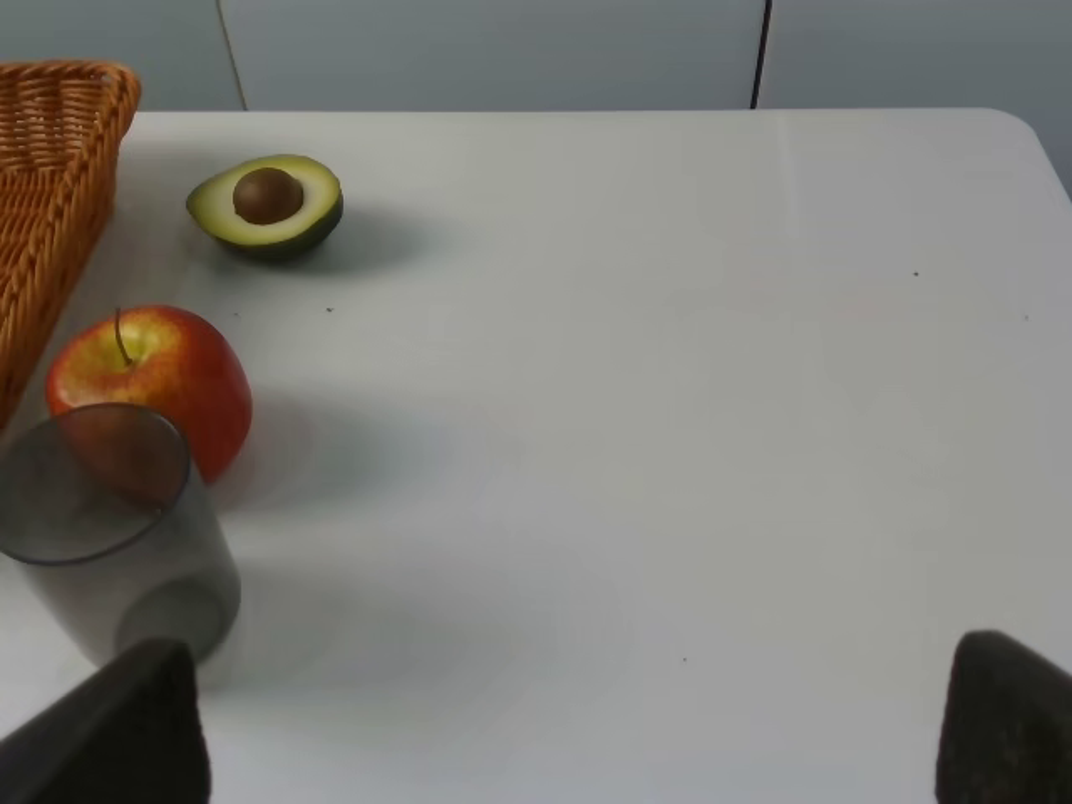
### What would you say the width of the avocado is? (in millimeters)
Approximately 72 millimetres.

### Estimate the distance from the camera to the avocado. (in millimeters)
Roughly 541 millimetres.

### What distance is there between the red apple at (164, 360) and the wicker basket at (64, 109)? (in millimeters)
My estimate is 261 millimetres.

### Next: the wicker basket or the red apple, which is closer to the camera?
The red apple is nearer.

